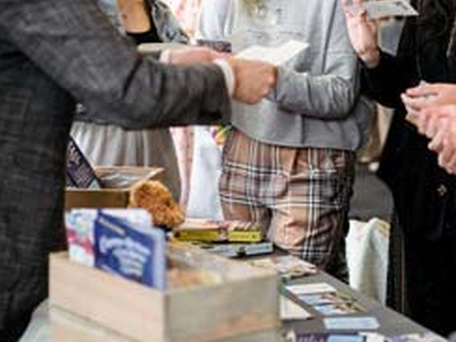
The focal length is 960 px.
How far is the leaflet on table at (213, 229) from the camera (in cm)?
215.2
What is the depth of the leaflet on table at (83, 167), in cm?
196.0
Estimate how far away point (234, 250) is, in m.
2.09
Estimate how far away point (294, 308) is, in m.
1.69
